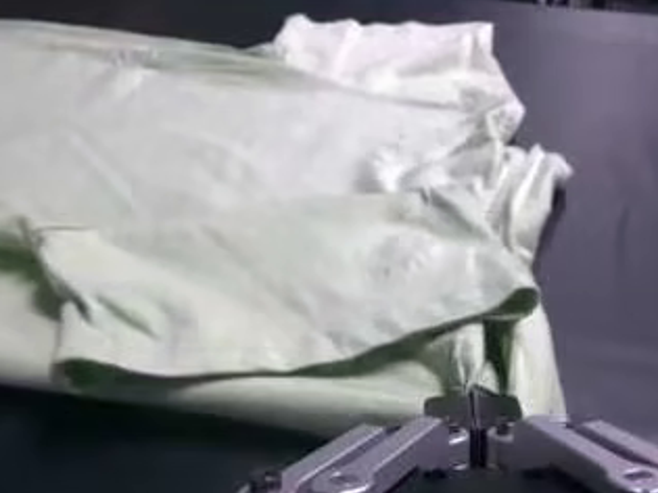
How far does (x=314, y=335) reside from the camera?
0.272 meters

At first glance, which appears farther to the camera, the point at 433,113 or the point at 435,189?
the point at 433,113

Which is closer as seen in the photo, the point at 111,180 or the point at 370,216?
the point at 370,216

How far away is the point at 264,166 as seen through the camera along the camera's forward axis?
38.0 centimetres

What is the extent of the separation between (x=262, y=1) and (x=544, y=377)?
487 mm

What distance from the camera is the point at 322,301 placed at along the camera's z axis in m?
0.278

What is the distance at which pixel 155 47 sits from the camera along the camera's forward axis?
50.3 cm

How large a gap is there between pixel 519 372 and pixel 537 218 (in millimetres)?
88

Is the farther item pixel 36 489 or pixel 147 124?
pixel 147 124

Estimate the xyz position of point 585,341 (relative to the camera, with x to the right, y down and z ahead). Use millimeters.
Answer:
(107, 40, 274)

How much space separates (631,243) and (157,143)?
10.26 inches

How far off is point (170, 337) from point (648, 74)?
1.321 ft

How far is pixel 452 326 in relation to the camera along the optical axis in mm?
271

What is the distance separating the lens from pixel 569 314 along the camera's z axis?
0.288 m

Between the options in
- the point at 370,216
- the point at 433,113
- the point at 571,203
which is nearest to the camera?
the point at 370,216

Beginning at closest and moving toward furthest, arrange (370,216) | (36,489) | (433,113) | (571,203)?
(36,489) < (370,216) < (571,203) < (433,113)

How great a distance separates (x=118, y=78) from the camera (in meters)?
0.462

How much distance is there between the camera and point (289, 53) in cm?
49.5

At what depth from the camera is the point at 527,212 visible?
0.317 metres

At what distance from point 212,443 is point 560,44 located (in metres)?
0.433

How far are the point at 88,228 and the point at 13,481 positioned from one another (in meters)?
0.120

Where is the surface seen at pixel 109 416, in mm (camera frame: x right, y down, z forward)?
(-78, 61, 264)

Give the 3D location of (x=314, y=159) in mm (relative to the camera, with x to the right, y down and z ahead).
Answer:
(-6, -47, 382)
